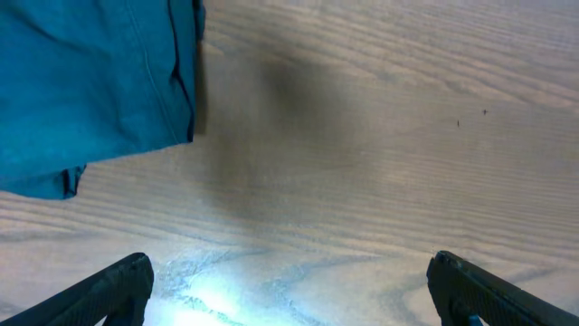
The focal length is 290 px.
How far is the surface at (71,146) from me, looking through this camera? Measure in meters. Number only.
0.196

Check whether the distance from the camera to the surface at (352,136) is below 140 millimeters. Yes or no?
no

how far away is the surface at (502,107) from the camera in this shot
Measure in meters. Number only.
0.328

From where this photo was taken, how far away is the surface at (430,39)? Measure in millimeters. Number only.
329

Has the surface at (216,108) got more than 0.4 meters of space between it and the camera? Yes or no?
no

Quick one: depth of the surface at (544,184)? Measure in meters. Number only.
0.320

